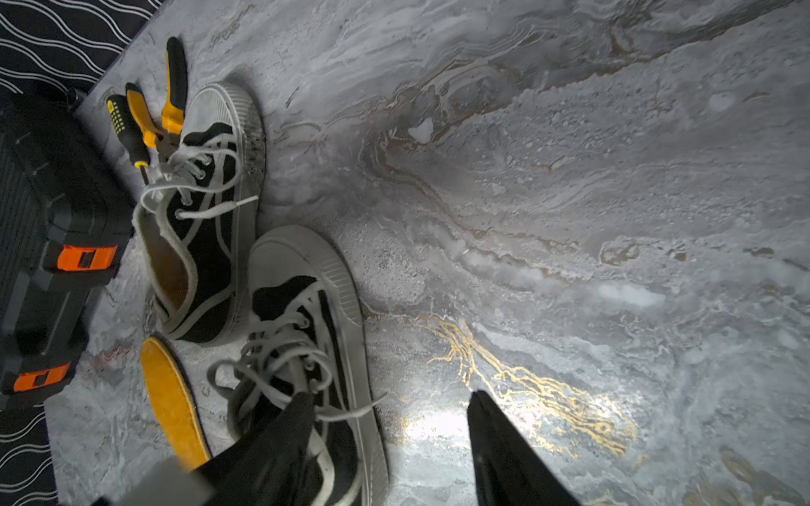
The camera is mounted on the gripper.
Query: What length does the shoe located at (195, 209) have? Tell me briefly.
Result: 24.6 cm end to end.
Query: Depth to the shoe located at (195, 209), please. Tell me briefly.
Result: It's roughly 28.0 cm from the lens.
